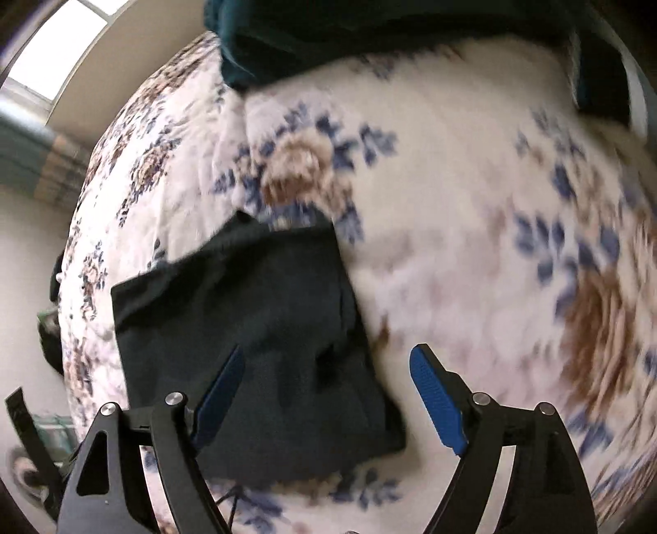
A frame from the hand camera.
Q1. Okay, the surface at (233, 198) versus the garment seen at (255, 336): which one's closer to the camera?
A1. garment seen at (255, 336)

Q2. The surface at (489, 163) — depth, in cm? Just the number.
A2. 20.3

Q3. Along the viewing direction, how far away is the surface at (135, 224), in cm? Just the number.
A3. 40.1

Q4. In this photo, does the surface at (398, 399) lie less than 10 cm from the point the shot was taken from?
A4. no

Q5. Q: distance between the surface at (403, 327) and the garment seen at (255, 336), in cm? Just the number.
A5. 13.9

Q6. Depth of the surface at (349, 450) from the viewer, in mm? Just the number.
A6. 182

